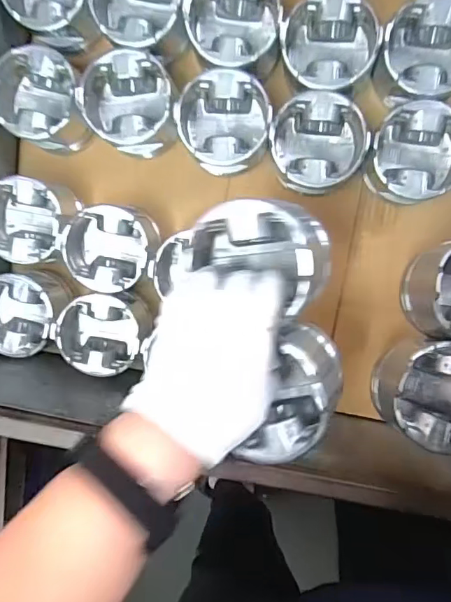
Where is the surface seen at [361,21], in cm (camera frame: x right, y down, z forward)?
(14.9, -30.6, 53.8)

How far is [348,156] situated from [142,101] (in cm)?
25.1

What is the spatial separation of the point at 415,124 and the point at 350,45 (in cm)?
12.6

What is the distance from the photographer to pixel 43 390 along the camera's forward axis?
1.830 ft

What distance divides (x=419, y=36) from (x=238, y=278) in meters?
0.392

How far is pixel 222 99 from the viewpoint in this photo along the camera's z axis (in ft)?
1.778

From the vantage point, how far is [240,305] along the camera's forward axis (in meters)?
0.335

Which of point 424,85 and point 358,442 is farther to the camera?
point 358,442

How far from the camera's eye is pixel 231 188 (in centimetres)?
61.9

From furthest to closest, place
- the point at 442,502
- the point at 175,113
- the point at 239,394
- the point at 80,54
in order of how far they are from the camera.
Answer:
the point at 80,54 → the point at 175,113 → the point at 442,502 → the point at 239,394

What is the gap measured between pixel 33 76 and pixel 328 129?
34.7cm

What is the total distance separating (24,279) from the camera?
58.8cm

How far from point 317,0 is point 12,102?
366mm

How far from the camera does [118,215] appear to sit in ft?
1.863

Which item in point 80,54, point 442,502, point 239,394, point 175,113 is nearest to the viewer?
point 239,394

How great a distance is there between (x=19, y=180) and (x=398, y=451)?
0.537 meters

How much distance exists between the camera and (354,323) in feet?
2.074

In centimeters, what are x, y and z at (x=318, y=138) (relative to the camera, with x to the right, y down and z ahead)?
(10.8, -18.9, 57.0)

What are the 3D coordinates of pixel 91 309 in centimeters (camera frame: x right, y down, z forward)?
(-15.8, 1.0, 58.5)

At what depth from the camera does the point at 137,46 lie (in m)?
0.530

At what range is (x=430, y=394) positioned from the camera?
49.4 centimetres

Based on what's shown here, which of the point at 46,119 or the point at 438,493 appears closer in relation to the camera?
the point at 438,493

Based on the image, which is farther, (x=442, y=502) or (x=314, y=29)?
(x=314, y=29)
